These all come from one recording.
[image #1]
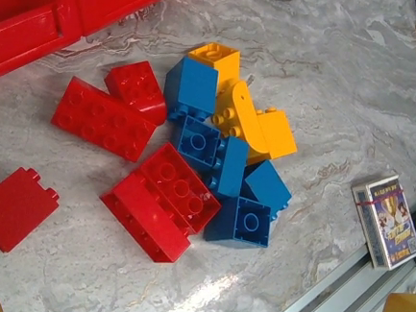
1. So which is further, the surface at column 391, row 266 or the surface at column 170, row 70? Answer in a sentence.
The surface at column 391, row 266 sits farther back.
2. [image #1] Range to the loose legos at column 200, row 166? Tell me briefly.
About 0.289 m from the camera.
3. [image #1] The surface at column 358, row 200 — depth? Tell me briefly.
0.399 m.
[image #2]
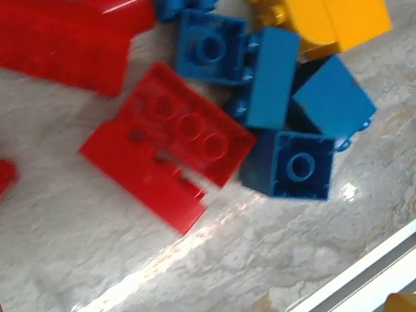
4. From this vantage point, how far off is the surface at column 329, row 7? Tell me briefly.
Roughly 0.191 m from the viewpoint.
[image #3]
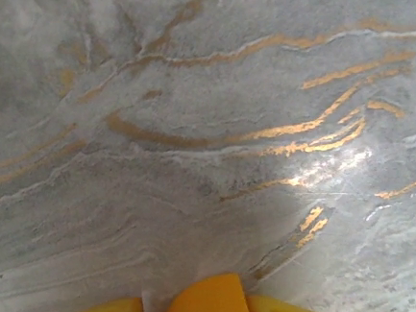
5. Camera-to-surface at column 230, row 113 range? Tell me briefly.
Close to 0.077 m.
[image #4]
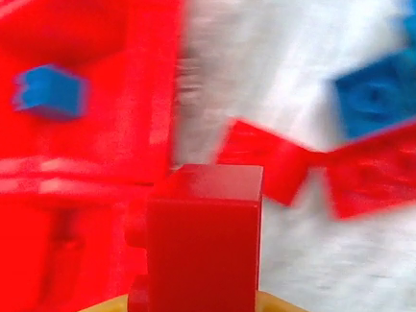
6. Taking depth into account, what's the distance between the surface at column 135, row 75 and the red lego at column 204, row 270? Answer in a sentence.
The distance is about 0.175 m.
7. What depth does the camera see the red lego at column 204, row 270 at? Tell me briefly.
0.059 m or so.
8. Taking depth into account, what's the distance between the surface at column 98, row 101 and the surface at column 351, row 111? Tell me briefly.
0.198 m
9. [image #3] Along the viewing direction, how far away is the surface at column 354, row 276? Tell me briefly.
Roughly 0.093 m from the viewpoint.
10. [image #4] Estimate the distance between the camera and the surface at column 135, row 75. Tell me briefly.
Approximately 0.217 m.
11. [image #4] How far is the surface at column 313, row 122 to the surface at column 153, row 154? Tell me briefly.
roughly 0.088 m
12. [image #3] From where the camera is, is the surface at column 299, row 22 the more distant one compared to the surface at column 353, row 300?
No.
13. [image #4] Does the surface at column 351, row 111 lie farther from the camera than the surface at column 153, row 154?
No.
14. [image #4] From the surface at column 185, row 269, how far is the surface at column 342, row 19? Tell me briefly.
About 0.186 m, straight-line.
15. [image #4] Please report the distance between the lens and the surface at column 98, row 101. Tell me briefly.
Depth: 0.297 m.
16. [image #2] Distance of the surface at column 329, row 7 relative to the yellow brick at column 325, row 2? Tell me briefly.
approx 0.003 m
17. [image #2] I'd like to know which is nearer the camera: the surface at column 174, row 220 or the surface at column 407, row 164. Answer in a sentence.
That would be the surface at column 174, row 220.
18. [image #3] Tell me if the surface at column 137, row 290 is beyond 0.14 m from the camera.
No.
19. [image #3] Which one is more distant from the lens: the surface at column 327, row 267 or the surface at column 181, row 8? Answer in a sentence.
It would be the surface at column 327, row 267.
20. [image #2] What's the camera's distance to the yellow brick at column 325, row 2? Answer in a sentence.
The yellow brick at column 325, row 2 sits about 0.190 m away.
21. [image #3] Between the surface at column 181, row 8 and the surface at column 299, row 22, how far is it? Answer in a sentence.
That's roughly 0.022 m.
